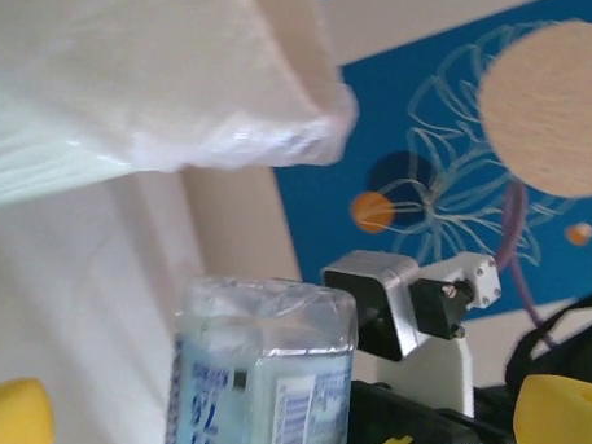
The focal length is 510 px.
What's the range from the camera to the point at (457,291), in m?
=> Depth: 0.214 meters.
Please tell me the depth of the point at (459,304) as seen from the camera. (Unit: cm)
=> Estimated at 21.3 centimeters.
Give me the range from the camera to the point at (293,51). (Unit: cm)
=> It's about 32.7 centimeters away.
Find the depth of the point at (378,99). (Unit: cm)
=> Depth: 76.2 centimeters.
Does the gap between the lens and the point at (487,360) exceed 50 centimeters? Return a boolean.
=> True
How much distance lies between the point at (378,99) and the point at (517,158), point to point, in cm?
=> Around 21.3 centimeters.
